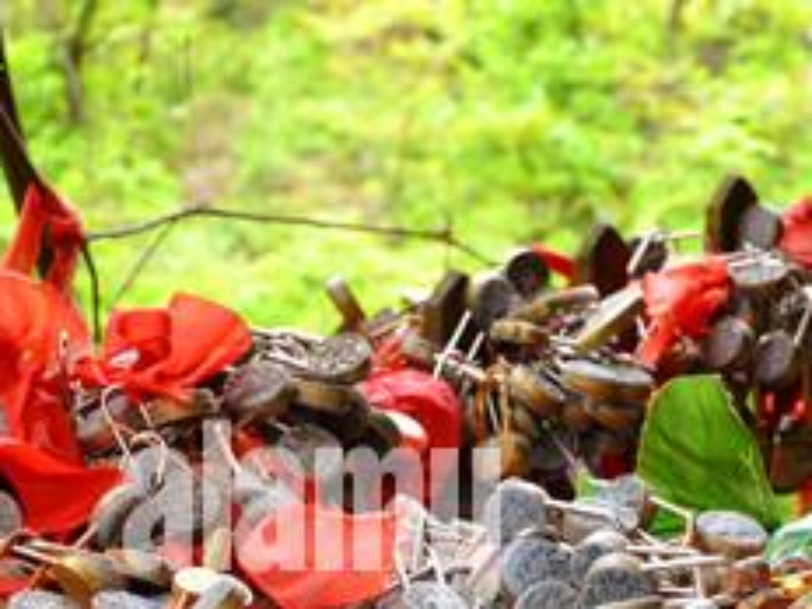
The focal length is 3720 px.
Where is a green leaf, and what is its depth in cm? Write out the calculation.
Position in the image: (705, 453)
Endpoints: (659, 390), (764, 523)
Size in the image = sqrt((764 - 659)^2 + (523 - 390)^2) = 169 px
Real size ≈ 10.2 cm
Depth = focal length * real size / size in the image = 3720 * 10.2 / 169 = 224.5 cm
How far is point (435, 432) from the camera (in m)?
2.48
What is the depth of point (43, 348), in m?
2.25
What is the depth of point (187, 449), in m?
2.22
